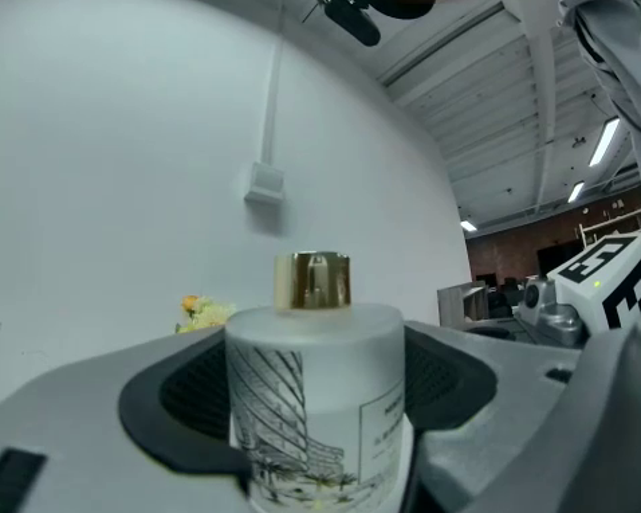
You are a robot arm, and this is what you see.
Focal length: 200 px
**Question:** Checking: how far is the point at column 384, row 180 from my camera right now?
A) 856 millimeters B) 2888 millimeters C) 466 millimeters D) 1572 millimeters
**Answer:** A

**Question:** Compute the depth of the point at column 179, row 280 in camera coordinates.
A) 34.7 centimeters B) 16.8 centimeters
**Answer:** A

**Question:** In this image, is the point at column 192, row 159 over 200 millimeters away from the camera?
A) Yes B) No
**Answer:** A

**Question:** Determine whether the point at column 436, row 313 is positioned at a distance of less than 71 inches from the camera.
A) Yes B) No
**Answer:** A

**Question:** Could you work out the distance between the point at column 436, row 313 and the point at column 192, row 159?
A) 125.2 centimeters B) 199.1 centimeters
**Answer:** A

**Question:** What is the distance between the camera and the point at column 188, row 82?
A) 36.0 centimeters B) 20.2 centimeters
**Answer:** A

